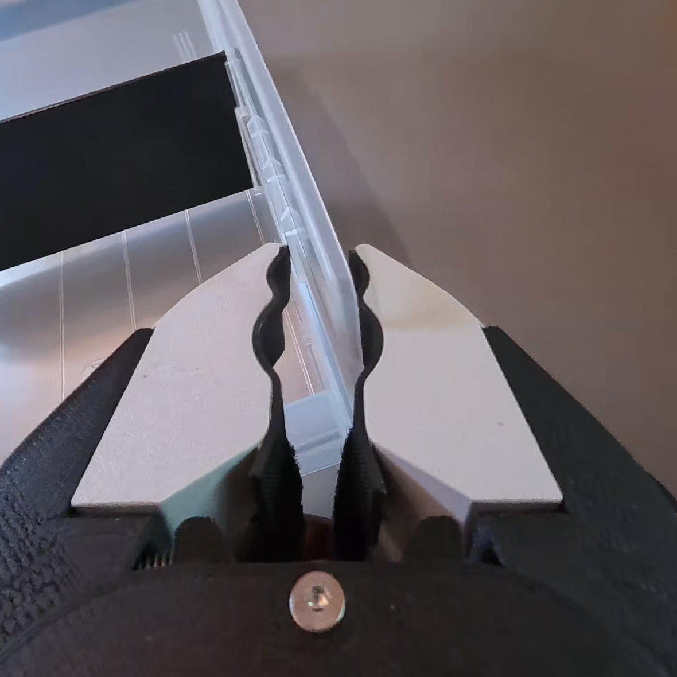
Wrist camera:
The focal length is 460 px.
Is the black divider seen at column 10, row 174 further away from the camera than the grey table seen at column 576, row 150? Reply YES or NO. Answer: NO
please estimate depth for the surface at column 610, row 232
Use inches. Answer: 8.2 inches from the camera.
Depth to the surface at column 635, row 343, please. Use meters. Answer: Its depth is about 0.186 meters.
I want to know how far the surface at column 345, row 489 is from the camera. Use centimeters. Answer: About 17.4 centimeters from the camera.
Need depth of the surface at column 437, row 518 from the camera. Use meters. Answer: Depth: 0.064 meters.
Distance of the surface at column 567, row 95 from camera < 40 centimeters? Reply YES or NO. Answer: YES
